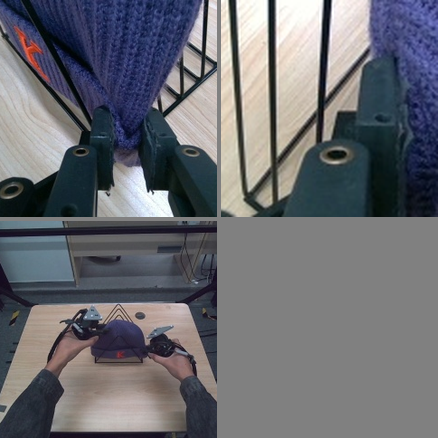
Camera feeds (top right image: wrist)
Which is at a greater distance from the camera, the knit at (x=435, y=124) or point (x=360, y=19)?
point (x=360, y=19)
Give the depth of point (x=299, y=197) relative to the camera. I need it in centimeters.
roughly 6.4 cm
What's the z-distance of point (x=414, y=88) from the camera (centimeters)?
roughly 9.3 cm
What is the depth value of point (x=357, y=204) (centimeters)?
roughly 6.1 cm
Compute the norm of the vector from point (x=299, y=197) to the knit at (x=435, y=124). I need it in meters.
roughly 0.040 m
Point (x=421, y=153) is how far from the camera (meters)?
roughly 0.091 m
